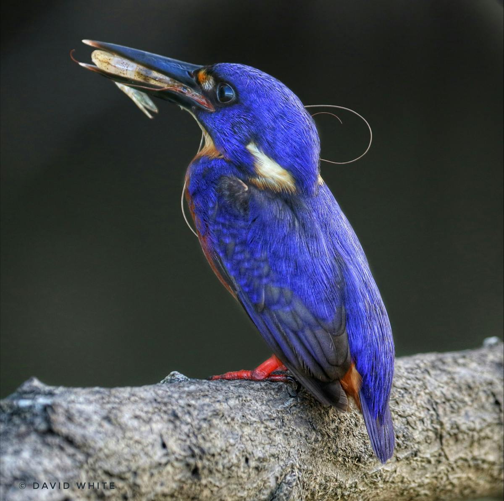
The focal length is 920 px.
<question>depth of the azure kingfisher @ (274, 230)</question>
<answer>About 27.8 cm.</answer>
